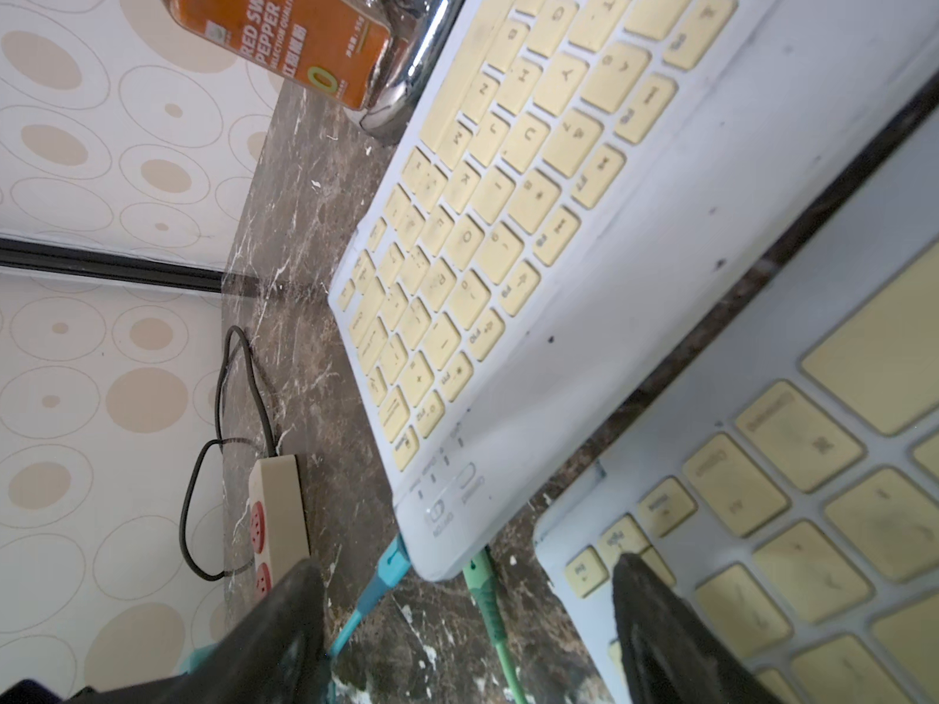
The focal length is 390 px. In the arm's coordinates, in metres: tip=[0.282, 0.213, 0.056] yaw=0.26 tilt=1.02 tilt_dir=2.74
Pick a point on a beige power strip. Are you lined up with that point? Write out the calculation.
Beige power strip: at (280, 541)
Going straight down, the gripper lands at: (575, 536)
Offset right in the picture ≈ -0.254 m
Offset up in the picture ≈ -0.069 m
Picture right, in the arm's axes = (cos(yaw), sin(yaw)) = (cos(0.26), sin(0.26)) = (0.966, 0.257)
Picture up, in the arm's axes = (-sin(yaw), cos(yaw)) = (-0.257, 0.966)
Move = offset right · picture right + offset up · picture up = -0.254 · (0.966, 0.257) + (-0.069) · (-0.257, 0.966) = (-0.228, -0.132) m
Target = tip + move = (0.282, 0.213) + (-0.228, -0.132) = (0.054, 0.081) m
Length of the move = √((-0.228)² + (-0.132)²) = 0.263 m
Lined up (within 0.02 m)? 0.263 ≥ 0.02, so no
